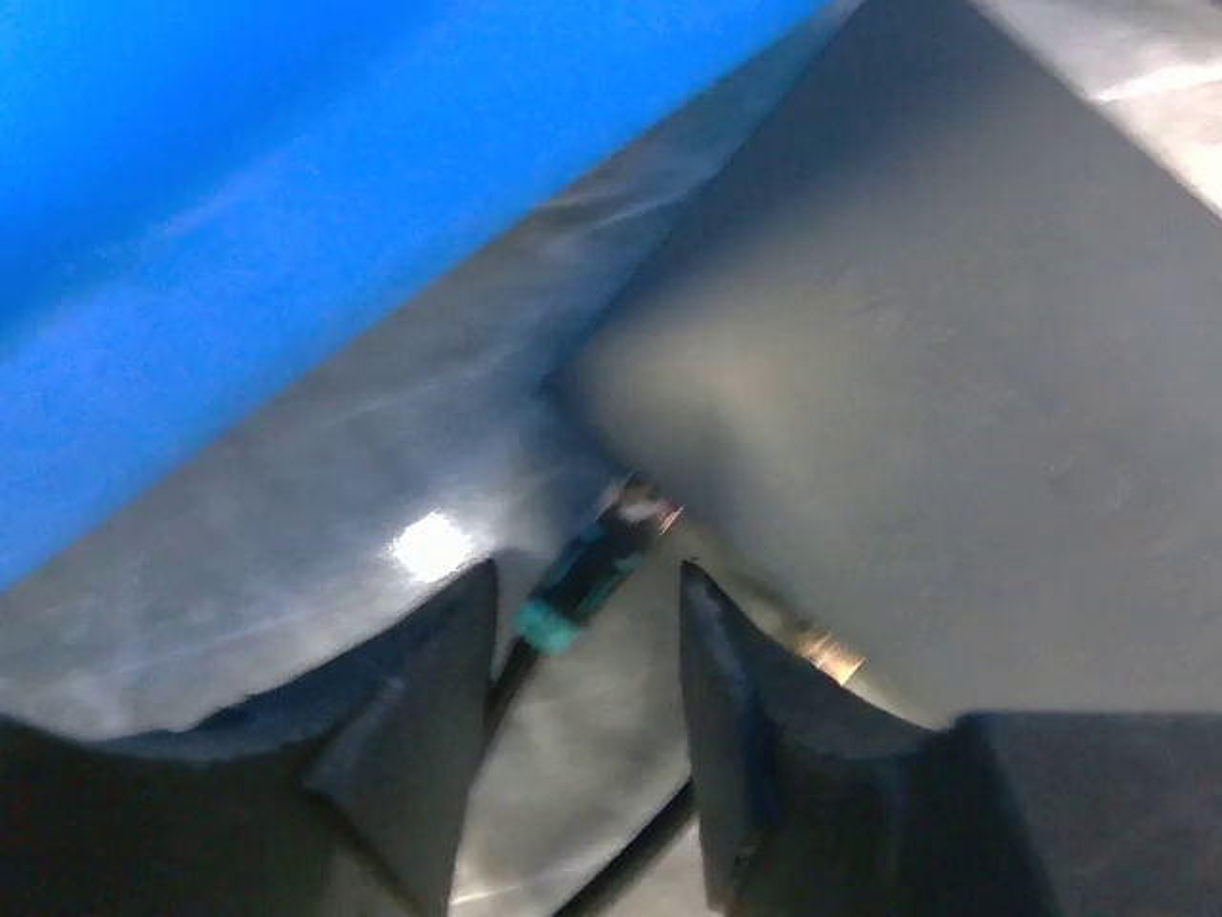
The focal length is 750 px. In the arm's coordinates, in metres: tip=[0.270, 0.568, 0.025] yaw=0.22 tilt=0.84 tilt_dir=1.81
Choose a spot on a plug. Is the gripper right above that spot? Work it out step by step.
Plug: pixel (589, 568)
Where the gripper would land: (598, 547)
Offset right in the picture ≈ -0.001 m
Offset up in the picture ≈ -0.004 m
Picture right, in the arm's axes = (cos(yaw), sin(yaw)) = (cos(0.22), sin(0.22)) = (0.976, 0.218)
Picture up, in the arm's axes = (-sin(yaw), cos(yaw)) = (-0.218, 0.976)
Move = offset right × picture right + offset up × picture up = -0.001 × (0.976, 0.218) + (-0.004) × (-0.218, 0.976) = (0.000, -0.004) m
Goal = tip + move = (0.270, 0.568) + (0.000, -0.004) = (0.270, 0.564) m
Length of the move = √(0.000² + (-0.004)²) = 0.004 m
Lined up (within 0.02 m)? 0.004 < 0.02, so yes
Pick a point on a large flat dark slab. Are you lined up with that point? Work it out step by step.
Large flat dark slab: pixel (917, 383)
Where the gripper would land: (598, 547)
Offset right in the picture ≈ 0.063 m
Offset up in the picture ≈ 0.032 m
Picture right, in the arm's axes = (cos(yaw), sin(yaw)) = (cos(0.22), sin(0.22)) = (0.976, 0.218)
Picture up, in the arm's axes = (-sin(yaw), cos(yaw)) = (-0.218, 0.976)
Move = offset right × picture right + offset up × picture up = 0.063 × (0.976, 0.218) + 0.032 × (-0.218, 0.976) = (0.055, 0.045) m
Goal = tip + move = (0.270, 0.568) + (0.055, 0.045) = (0.325, 0.613) m
Length of the move = √(0.055² + 0.045²) = 0.071 m
Lined up (within 0.02 m)? 0.071 ≥ 0.02, so no
